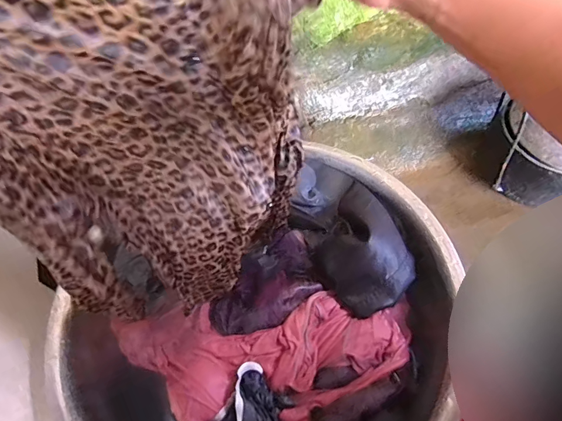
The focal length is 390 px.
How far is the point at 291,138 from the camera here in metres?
0.511

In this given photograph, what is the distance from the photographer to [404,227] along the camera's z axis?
721 mm

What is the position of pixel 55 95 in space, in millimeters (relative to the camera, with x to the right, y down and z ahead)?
(-195, -99, 335)

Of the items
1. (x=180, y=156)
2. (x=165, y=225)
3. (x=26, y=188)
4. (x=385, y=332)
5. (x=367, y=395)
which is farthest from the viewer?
(x=385, y=332)

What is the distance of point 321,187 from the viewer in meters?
0.826

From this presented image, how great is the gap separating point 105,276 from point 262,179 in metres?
0.227

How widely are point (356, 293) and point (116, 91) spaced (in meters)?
0.472

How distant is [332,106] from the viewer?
3.148 feet

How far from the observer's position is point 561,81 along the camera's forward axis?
0.754ft

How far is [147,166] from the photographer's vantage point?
1.437ft

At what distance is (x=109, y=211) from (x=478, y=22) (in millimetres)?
409

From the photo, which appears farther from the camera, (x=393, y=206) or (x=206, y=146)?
(x=393, y=206)

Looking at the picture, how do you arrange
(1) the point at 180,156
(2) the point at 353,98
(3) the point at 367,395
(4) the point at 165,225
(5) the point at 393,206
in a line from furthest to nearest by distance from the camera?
1. (2) the point at 353,98
2. (5) the point at 393,206
3. (3) the point at 367,395
4. (4) the point at 165,225
5. (1) the point at 180,156

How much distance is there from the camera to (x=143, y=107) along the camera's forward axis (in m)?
0.377

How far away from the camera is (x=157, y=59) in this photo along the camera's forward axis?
1.181 ft

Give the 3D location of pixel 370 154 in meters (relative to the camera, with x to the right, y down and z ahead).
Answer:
(0.220, -0.137, 0.952)

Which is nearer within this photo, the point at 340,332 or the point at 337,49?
the point at 340,332

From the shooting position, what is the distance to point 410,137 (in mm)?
980

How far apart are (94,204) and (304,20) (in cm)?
57.6

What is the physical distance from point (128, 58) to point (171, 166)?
133 millimetres

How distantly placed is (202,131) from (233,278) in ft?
1.068

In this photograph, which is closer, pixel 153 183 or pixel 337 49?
pixel 153 183

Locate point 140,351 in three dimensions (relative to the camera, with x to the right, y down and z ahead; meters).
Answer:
(-0.240, 0.241, 0.662)
